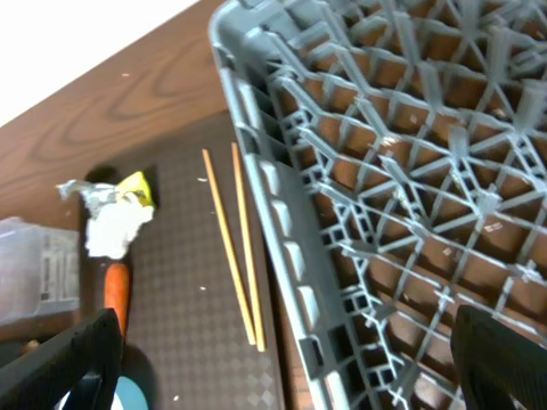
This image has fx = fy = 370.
Question: What side-to-side motion aligns the claw with the chopstick at (x=261, y=329) (centimetres)?
Answer: left 3.1

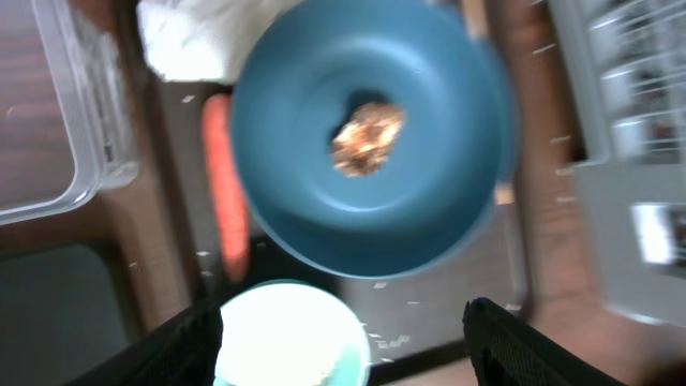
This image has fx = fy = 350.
Question: What side-to-side motion aligns the claw with the blue plate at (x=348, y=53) (centimetres)?
Answer: right 0.3

